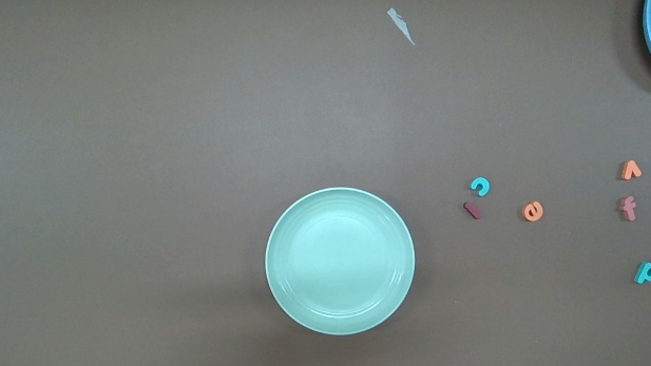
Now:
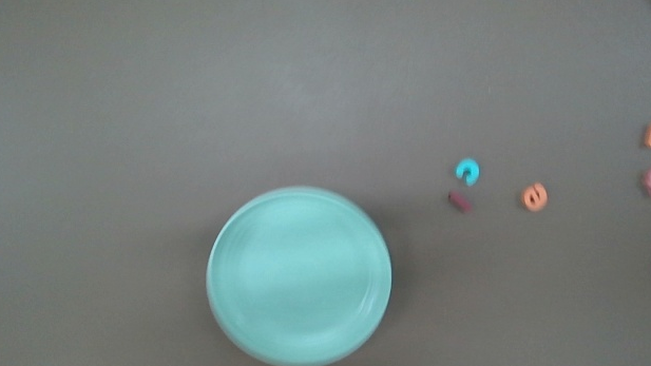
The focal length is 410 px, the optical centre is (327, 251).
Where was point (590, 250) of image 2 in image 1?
[577, 259]
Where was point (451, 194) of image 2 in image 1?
[465, 203]
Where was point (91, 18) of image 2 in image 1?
[202, 47]
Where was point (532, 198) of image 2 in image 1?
[531, 213]
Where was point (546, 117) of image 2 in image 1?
[543, 149]
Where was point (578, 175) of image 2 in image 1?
[568, 197]
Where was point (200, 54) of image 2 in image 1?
[280, 79]
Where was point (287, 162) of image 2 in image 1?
[338, 167]
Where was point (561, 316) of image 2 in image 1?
[552, 314]
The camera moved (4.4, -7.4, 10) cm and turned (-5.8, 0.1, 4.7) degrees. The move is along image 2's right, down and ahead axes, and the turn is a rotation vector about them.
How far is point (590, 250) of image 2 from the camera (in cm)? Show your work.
In image 1: (577, 259)
Lens distortion: small
Without the rotation = (577, 259) rotated by (5.8, -0.1, -4.7) degrees = (576, 197)
Disparity in y = 197 - 250 = -53 px
Pixels from centre = 197 - 251 = -54 px
Depth = (focal length * move down - pixels from centre * move ahead) / disparity = (410 * (-7.4) - (-54) * 10) / (-53) = (-3034 - (-540)) / (-53) = -2494 / (-53) = 47.1 cm
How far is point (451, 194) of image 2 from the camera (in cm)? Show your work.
In image 1: (465, 203)
Lens distortion: small
Without the rotation = (465, 203) rotated by (5.8, -0.1, -4.7) degrees = (461, 149)
Disparity in y = 149 - 194 = -45 px
Pixels from centre = 149 - 251 = -102 px
Depth = (focal length * move down - pixels from centre * move ahead) / disparity = (410 * (-7.4) - (-102) * 10) / (-45) = (-3034 - (-1020)) / (-45) = -2014 / (-45) = 44.8 cm
